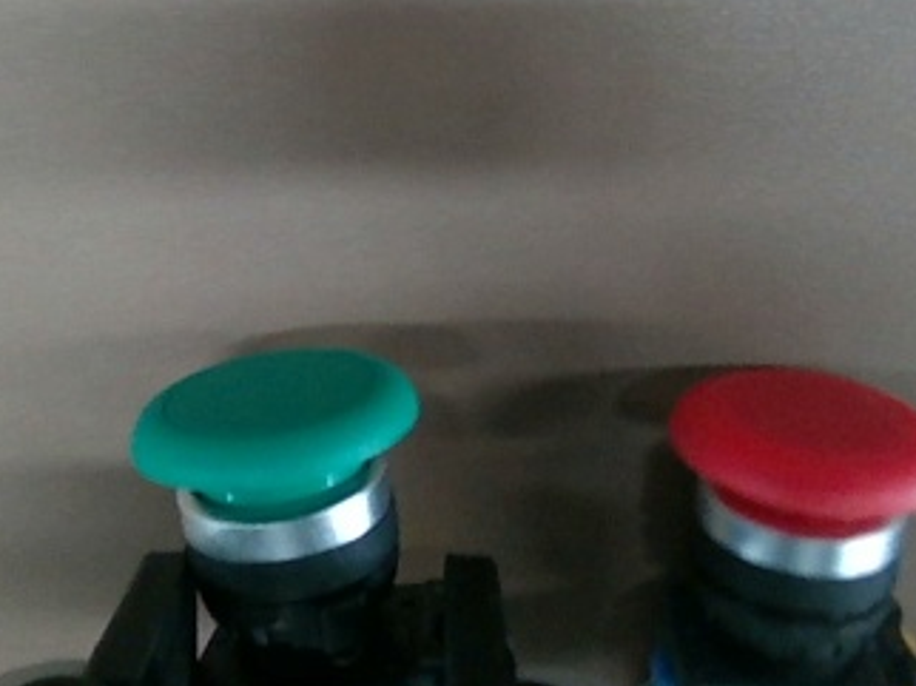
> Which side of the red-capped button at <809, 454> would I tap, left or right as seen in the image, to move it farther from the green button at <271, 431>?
left
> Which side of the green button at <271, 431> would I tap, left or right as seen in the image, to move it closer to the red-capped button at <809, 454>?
left
